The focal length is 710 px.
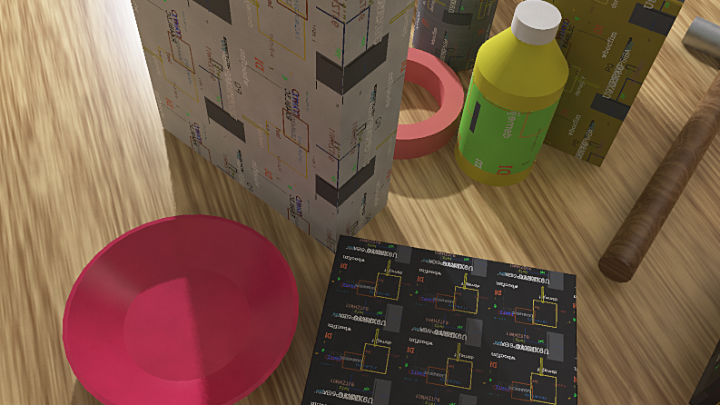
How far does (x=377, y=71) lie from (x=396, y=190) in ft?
0.533

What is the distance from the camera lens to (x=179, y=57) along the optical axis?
0.478 meters

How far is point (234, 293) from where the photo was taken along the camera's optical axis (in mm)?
481

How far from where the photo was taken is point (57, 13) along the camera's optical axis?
0.647m

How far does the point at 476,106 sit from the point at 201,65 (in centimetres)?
19.3

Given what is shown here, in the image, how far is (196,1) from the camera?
419mm

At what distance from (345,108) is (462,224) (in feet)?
0.576

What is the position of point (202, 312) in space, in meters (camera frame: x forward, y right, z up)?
(0.471, -0.104, -0.073)

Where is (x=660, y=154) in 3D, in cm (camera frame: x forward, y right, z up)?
(58.3, 24.8, 3.9)

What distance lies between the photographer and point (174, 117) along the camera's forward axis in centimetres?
54.4

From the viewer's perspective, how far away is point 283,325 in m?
0.452

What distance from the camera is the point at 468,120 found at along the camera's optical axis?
0.525 meters

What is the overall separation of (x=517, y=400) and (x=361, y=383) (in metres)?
0.092

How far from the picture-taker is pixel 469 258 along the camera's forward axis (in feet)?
1.539

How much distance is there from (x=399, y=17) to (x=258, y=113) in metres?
0.119

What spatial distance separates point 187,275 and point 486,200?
0.229 metres

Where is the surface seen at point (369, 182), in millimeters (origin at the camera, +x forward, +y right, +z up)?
(483, 6, 13)

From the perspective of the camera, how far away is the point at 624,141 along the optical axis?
1.936 ft
